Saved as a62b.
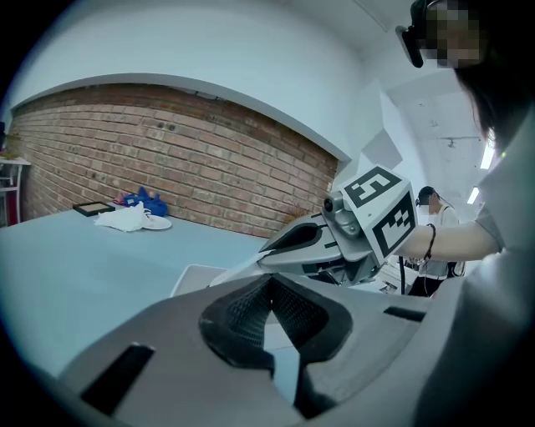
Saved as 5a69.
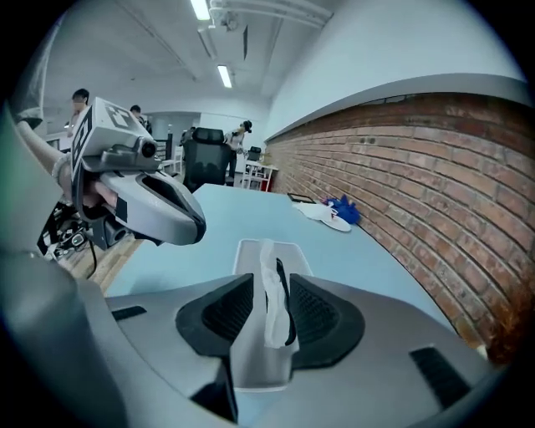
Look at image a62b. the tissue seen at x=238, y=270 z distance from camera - 15 cm
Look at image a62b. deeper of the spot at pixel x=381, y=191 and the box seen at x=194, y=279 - The box seen at x=194, y=279
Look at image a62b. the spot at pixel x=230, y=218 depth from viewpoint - 67 cm
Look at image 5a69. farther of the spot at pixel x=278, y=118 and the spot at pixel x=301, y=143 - The spot at pixel x=278, y=118
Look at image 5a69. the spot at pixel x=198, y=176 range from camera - 129 cm
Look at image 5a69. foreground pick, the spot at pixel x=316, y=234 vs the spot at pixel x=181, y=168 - The spot at pixel x=316, y=234
